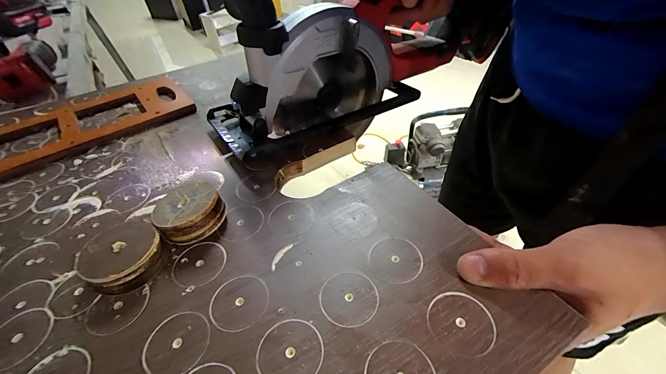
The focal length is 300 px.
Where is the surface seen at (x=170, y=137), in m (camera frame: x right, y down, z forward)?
(-0.175, -0.054, 0.325)

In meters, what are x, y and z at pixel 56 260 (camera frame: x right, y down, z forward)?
(-0.196, 0.052, 0.213)

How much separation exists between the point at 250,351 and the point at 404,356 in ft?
0.267

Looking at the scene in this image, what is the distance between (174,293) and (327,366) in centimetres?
10.5

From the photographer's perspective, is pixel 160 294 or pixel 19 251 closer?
pixel 160 294

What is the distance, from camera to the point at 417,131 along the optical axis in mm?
1222

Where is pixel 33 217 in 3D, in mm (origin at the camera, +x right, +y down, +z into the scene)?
(-244, 25, 245)

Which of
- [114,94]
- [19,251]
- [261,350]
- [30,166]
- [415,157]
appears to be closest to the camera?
[261,350]

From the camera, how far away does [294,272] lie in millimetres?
194

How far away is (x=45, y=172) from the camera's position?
0.950 ft

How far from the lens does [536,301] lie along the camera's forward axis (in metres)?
0.171

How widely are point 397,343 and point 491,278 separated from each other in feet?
0.217

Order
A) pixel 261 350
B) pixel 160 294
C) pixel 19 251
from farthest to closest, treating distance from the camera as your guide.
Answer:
pixel 19 251 → pixel 160 294 → pixel 261 350

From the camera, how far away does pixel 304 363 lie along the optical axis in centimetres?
15.5

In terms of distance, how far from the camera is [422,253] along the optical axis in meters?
0.199

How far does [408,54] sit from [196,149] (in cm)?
25.6

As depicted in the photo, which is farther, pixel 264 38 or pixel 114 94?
pixel 114 94

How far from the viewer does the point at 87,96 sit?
0.415 meters

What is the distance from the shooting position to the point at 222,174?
271mm

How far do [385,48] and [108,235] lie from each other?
30.0 centimetres

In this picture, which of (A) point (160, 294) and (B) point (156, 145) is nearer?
(A) point (160, 294)

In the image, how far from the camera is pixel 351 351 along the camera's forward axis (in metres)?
0.158

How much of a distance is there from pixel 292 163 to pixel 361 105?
0.451ft
